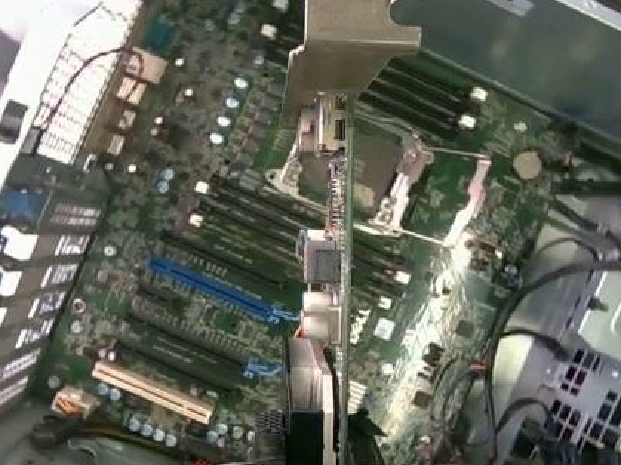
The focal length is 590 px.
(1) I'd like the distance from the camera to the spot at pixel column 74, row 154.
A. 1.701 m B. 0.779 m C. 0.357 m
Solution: C
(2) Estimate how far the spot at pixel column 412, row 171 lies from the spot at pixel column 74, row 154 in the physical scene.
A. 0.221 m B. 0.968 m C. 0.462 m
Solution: A
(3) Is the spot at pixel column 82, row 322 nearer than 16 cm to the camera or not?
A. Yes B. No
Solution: B
